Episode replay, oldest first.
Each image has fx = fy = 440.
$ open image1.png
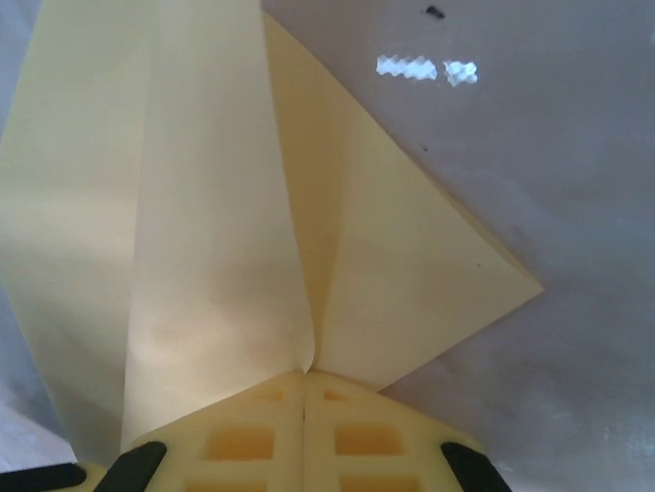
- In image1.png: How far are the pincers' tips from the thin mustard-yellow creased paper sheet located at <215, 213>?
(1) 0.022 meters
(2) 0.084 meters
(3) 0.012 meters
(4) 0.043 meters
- 4
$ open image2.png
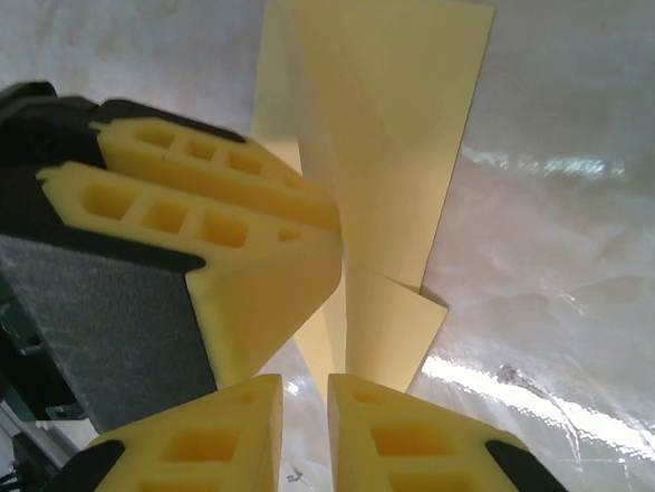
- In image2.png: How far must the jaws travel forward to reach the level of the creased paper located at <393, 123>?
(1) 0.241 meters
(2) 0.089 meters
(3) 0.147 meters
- 2
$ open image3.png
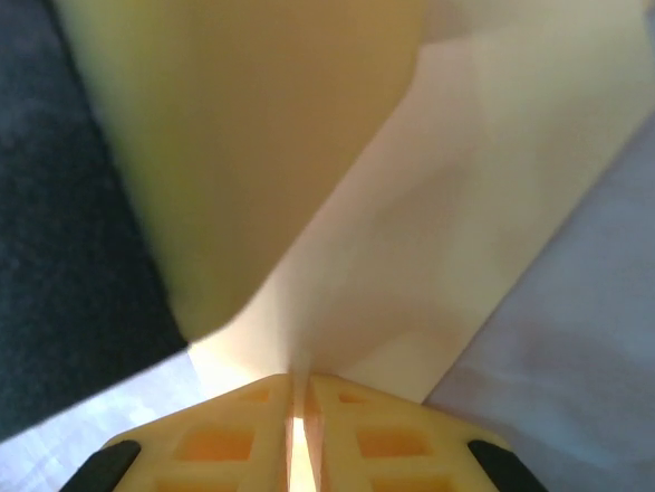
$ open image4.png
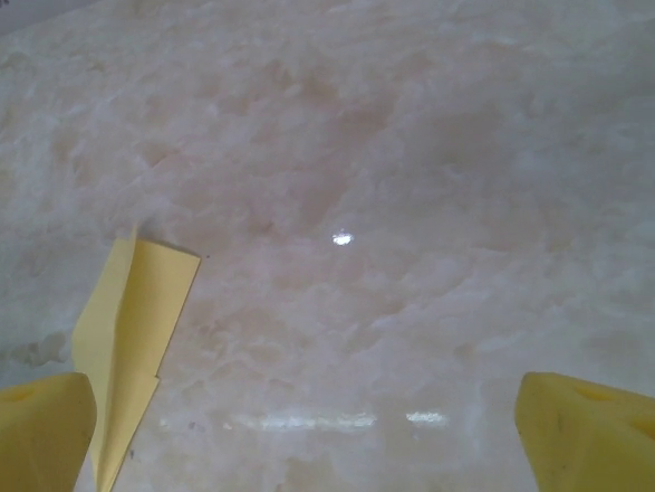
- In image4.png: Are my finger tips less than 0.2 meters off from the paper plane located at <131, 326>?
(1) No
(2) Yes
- 1
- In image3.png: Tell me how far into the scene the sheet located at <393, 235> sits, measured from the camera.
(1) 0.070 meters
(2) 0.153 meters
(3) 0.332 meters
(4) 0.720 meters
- 1
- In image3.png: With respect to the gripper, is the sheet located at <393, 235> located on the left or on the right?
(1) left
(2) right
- 2
